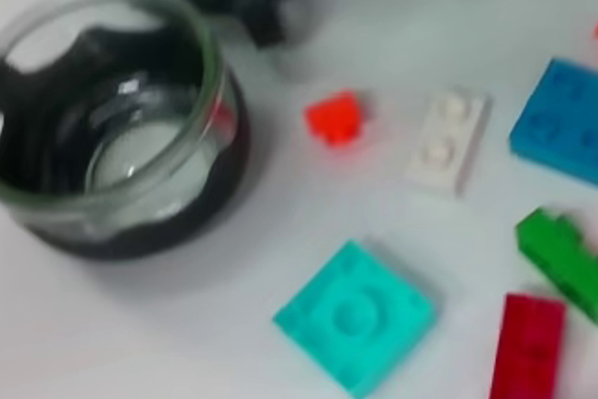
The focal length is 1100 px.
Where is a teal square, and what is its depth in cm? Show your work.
Pixel: (357, 317)
Edge pixels: (314, 276), (401, 358)
Apparent size = √((401 - 314)² + (358 - 276)²) = 120 px
Real size ≈ 3.3 cm
Distance from the camera = focal length · real size / apparent size = 1100 · 3.3 / 120 = 30.2 cm
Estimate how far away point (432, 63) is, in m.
0.343
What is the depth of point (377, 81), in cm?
34.3
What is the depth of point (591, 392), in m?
0.279
